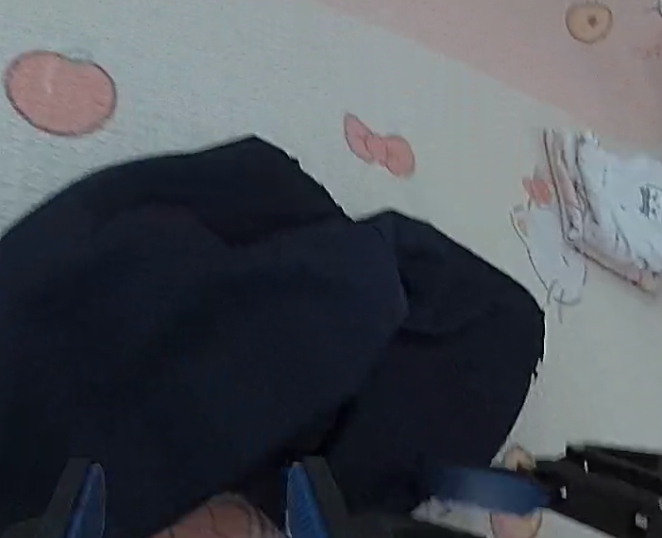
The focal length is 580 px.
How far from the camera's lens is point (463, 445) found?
0.722 feet

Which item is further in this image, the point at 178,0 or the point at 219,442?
the point at 178,0

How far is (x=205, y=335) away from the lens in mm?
178

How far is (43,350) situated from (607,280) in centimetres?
44.7

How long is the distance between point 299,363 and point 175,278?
0.159 ft

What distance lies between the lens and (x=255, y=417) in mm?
177

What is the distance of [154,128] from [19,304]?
12.5 centimetres

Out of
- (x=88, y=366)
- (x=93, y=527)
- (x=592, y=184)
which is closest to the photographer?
(x=93, y=527)

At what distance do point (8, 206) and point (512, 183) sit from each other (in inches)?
13.57

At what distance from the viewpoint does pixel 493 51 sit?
0.511 meters

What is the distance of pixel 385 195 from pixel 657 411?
326 mm

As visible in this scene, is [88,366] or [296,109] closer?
[88,366]

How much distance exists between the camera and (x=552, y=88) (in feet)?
1.845

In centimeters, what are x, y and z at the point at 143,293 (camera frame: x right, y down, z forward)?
(-5.7, 0.7, 17.1)

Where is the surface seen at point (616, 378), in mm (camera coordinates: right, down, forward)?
(226, 77, 411)

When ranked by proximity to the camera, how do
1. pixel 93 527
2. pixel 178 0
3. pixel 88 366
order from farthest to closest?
1. pixel 178 0
2. pixel 88 366
3. pixel 93 527

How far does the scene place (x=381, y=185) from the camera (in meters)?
0.328

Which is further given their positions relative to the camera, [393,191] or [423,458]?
[393,191]

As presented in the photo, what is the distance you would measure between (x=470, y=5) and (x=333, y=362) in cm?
46.2

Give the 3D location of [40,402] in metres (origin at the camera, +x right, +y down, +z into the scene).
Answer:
(-0.083, 0.038, 0.150)

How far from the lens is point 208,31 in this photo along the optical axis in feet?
0.998

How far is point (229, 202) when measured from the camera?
21.4 centimetres

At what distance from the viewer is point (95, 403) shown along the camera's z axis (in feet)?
0.519
